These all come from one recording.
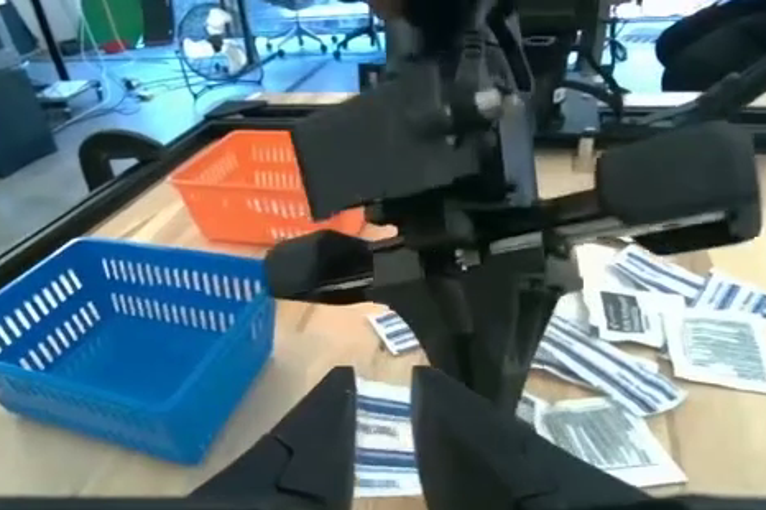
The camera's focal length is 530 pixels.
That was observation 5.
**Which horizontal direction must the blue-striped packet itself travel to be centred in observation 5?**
left

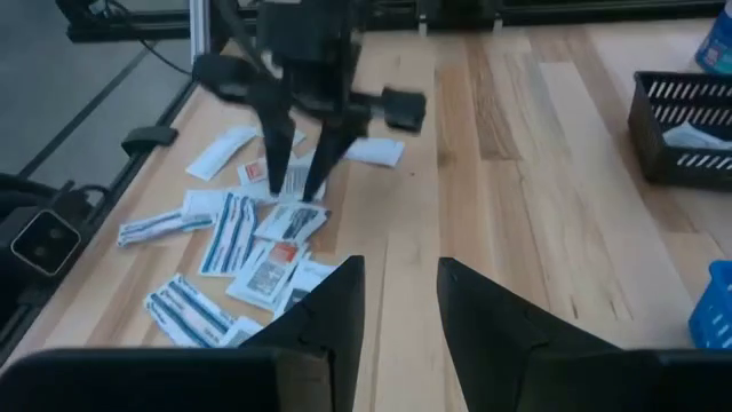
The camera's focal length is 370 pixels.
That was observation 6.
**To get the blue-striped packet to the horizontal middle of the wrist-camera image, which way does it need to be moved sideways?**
right

